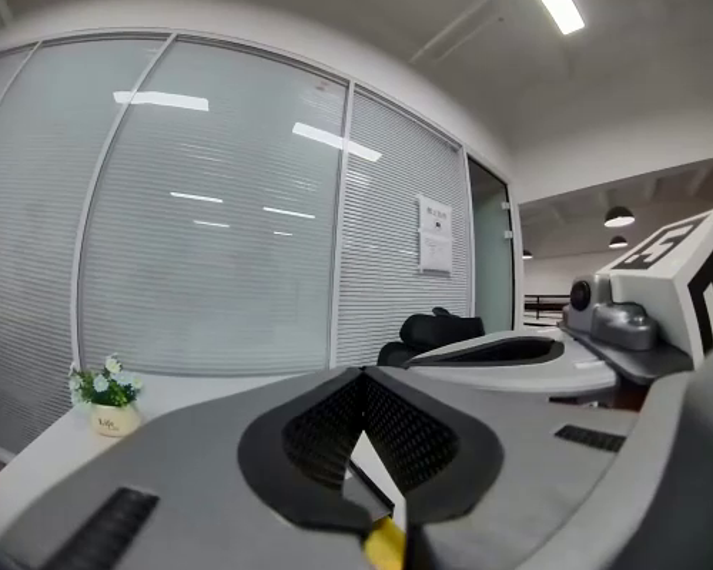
**distance from camera to the spot at pixel x=206, y=120?
(A) 35.1 centimetres
(B) 17.3 centimetres
(C) 71.1 centimetres**
C

**How far into the scene is the spot at pixel x=338, y=364, counting from the camera?
(A) 367.7 centimetres
(B) 104.5 centimetres
(C) 196.0 centimetres**
B

**Along the viewing direction, how far away is the spot at pixel x=311, y=173?
(A) 97.2 centimetres
(B) 185.0 centimetres**
A

**Which of the spot at pixel x=428, y=324 and the spot at pixel x=447, y=70 is at the greater distance from the camera?
(A) the spot at pixel x=428, y=324
(B) the spot at pixel x=447, y=70**
B

**How much further from the lens than the spot at pixel x=337, y=284 is the spot at pixel x=388, y=295?
(A) 17.6 centimetres
(B) 36.8 centimetres**
A

